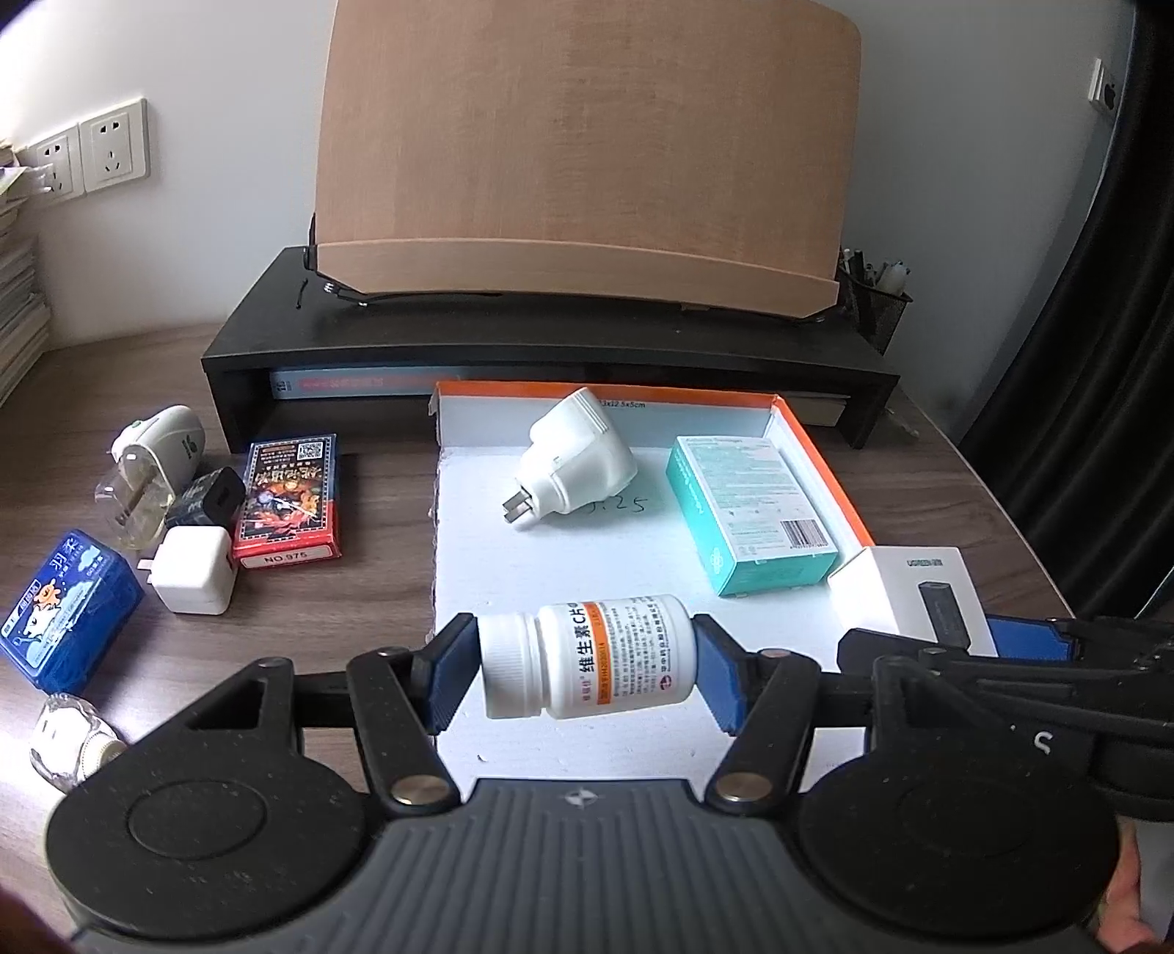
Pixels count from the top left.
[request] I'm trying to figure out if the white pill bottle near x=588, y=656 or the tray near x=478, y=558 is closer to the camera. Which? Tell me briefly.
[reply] That would be the white pill bottle.
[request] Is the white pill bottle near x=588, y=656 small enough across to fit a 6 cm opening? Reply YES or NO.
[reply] YES
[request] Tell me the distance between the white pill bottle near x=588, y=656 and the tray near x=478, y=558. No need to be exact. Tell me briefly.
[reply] Around 16 cm, point to point.
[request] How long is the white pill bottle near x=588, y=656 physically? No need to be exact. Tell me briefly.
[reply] 5 cm.
